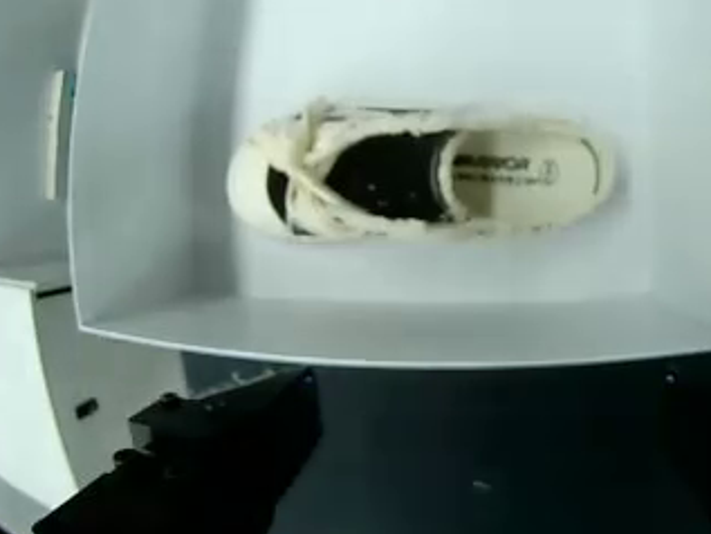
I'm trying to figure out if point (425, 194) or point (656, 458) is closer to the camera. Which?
point (425, 194)
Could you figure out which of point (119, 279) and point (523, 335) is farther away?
point (119, 279)
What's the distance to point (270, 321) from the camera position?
~0.301 m
